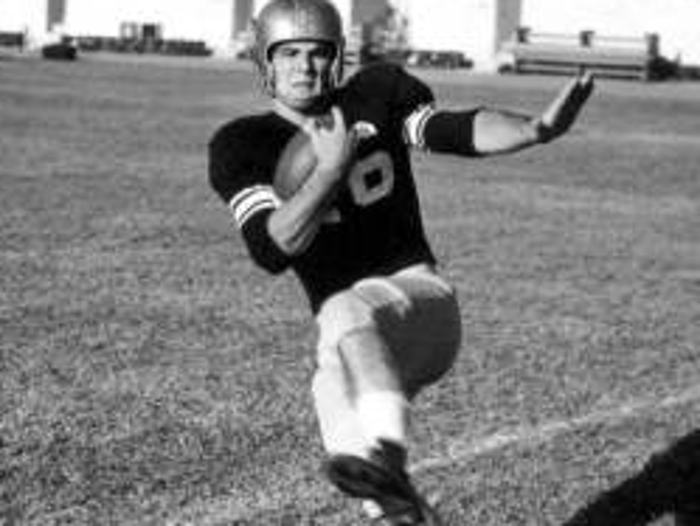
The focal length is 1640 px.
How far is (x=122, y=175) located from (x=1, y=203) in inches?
89.7

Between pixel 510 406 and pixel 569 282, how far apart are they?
2.99 m

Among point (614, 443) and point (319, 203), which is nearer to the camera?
point (319, 203)

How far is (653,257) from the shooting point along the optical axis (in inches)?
419

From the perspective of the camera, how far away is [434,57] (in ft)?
118

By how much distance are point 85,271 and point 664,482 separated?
4586 mm

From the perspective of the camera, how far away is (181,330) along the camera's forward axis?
8058 millimetres

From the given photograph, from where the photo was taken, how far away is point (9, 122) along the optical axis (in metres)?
19.1

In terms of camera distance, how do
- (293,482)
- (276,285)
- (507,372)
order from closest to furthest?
(293,482), (507,372), (276,285)

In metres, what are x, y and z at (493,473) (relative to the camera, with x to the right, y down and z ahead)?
(0.49, 0.73, 5.79)

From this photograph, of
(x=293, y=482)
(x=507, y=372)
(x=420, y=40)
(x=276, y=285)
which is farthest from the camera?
(x=420, y=40)

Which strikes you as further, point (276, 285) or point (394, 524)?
point (276, 285)

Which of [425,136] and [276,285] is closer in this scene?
[425,136]

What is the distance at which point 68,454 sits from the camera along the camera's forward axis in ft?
19.2

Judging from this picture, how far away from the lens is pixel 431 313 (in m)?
4.52

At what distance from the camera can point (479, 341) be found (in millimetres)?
7923

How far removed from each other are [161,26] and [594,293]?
32.1 meters

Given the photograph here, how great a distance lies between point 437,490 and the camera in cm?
558

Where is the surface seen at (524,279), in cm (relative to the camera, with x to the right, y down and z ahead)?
(102, 9, 971)

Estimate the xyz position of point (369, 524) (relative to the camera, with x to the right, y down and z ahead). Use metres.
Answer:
(0.06, 0.81, 5.21)

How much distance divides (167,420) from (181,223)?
5.39 metres

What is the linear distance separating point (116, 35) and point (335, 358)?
123 ft

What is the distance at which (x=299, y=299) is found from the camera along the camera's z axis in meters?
8.93
